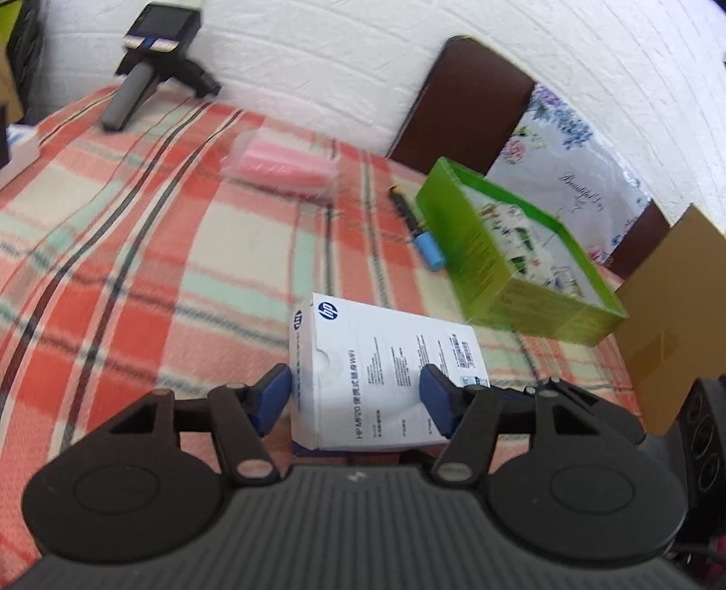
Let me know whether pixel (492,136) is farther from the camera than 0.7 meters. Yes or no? no
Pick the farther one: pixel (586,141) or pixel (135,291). pixel (586,141)
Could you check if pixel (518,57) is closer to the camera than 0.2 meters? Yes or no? no
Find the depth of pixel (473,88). approx. 0.439 meters
